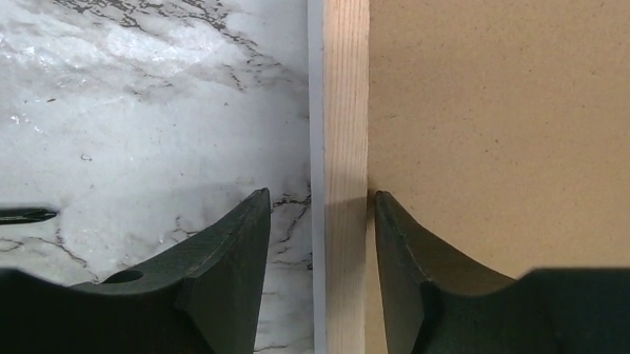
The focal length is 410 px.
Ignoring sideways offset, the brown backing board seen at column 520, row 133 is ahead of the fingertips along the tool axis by 3.1 centimeters.
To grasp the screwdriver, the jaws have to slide left.
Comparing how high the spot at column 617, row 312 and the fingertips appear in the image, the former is lower.
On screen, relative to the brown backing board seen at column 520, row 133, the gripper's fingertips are lower.
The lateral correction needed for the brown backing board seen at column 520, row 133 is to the right.
